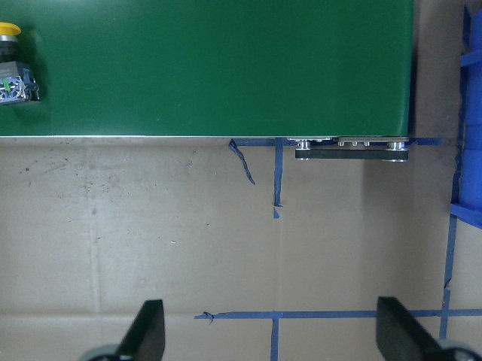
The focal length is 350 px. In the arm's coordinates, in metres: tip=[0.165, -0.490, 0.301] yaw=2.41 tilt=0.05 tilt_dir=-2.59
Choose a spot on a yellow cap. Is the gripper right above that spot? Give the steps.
Yellow cap: at (7, 29)
Where the gripper would land: (249, 208)
Gap right in the image: about -0.248 m
Gap up in the image: about 0.207 m
Image right, in the arm's axes = (cos(yaw), sin(yaw)) = (cos(2.41), sin(2.41)) = (-0.744, 0.668)
Image up, in the arm's axes = (-sin(yaw), cos(yaw)) = (-0.668, -0.744)
Move = gap right * image right + gap up * image up = -0.248 * (-0.744, 0.668) + 0.207 * (-0.668, -0.744) = (0.046, -0.320) m
New position = tip + move = (0.165, -0.490) + (0.046, -0.320) = (0.211, -0.810) m
Distance to move = sqrt(0.046^2 + (-0.320)^2) = 0.323 m
Lined up (within 0.02 m)? 0.323 >= 0.02, so no
